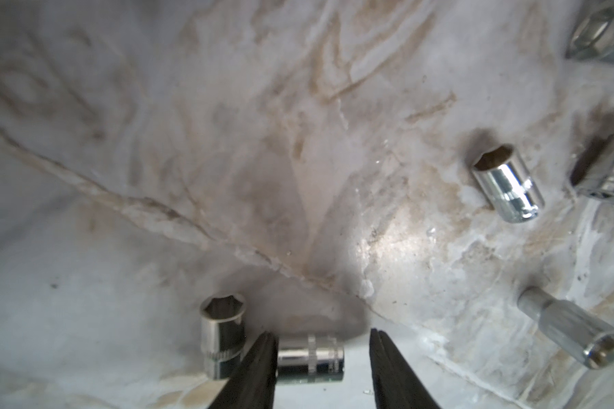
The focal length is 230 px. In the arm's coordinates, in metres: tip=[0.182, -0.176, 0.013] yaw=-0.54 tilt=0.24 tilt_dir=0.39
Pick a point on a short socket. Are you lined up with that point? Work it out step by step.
Short socket: pixel (222, 308)
Where the gripper would land: (324, 344)
Offset right in the image ≈ -0.037 m
Offset up in the image ≈ 0.022 m
Image right, in the arm's axes = (cos(yaw), sin(yaw)) = (cos(-0.54), sin(-0.54)) = (0.858, -0.514)
Image up, in the arm's axes = (-sin(yaw), cos(yaw)) = (0.514, 0.858)
Move = offset right · image right + offset up · image up = -0.037 · (0.858, -0.514) + 0.022 · (0.514, 0.858) = (-0.020, 0.038) m
New position = tip + move = (0.182, -0.176) + (-0.020, 0.038) = (0.162, -0.138) m
Length of the move = √((-0.020)² + 0.038²) = 0.043 m
Lined up (within 0.02 m)? 0.043 ≥ 0.02, so no
